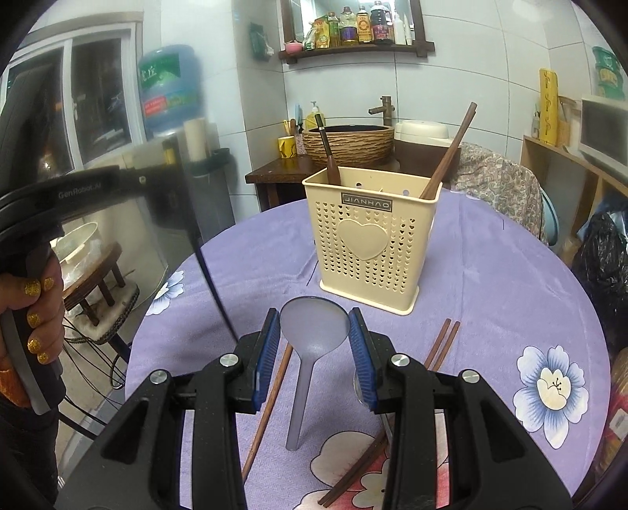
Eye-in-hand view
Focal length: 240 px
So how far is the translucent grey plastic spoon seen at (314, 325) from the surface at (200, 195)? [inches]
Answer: 38.1
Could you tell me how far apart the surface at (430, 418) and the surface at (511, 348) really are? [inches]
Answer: 10.6
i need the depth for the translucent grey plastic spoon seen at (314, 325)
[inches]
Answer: 4.9
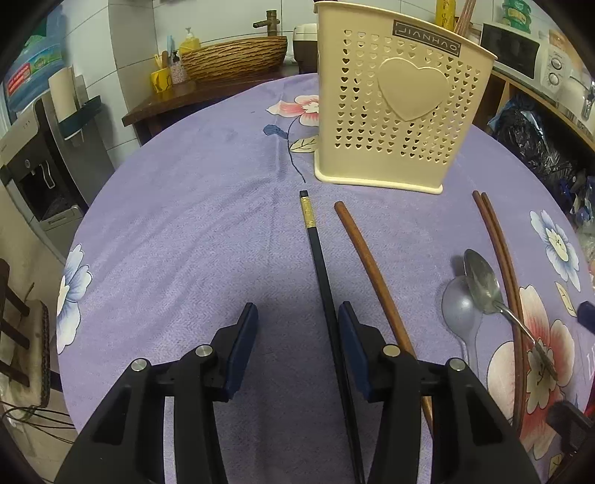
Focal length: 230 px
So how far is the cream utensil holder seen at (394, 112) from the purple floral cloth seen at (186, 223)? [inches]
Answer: 7.2
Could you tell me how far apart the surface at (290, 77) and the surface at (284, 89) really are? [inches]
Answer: 2.0
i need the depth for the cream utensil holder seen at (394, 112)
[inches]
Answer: 5.3
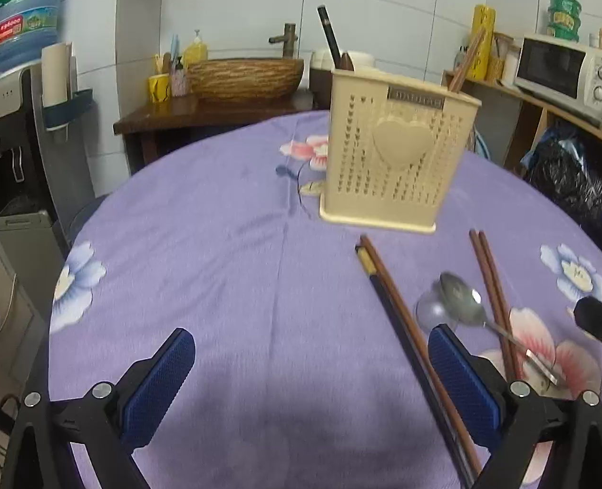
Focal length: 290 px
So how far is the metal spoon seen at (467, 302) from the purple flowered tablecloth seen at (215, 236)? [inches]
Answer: 9.2
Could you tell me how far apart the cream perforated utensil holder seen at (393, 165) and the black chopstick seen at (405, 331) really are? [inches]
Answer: 6.0
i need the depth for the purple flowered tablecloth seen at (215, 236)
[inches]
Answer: 10.7
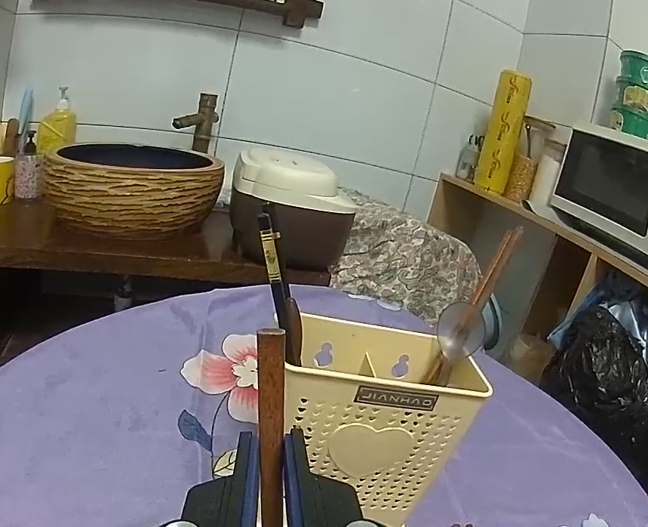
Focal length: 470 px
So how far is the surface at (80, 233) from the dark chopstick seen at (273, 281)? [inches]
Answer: 26.5
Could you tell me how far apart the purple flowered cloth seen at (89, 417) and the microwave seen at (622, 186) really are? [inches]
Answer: 43.2
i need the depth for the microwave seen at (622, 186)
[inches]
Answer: 35.2
